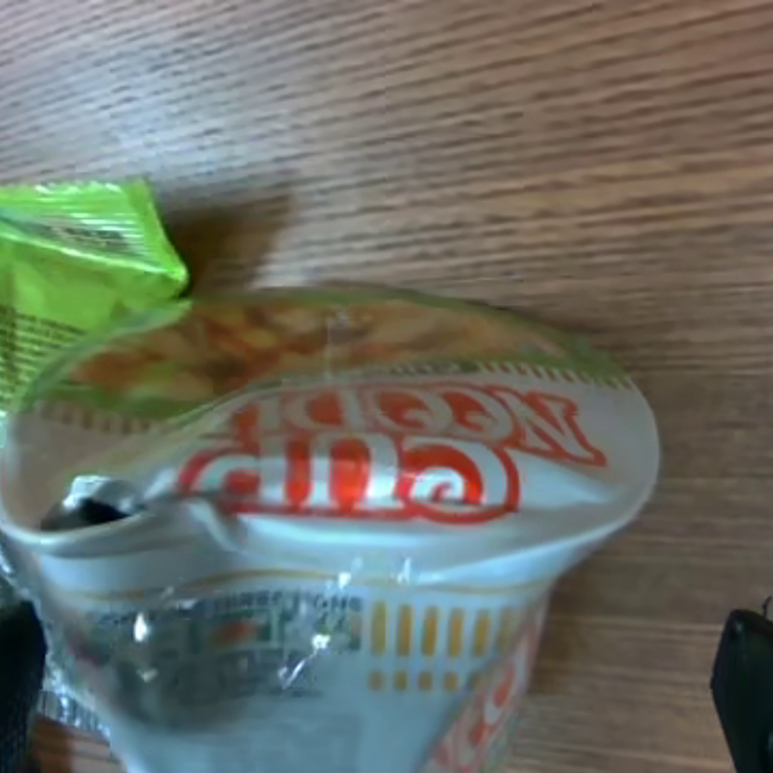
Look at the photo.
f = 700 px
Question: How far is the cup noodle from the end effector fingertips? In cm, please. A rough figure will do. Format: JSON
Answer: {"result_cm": 2}

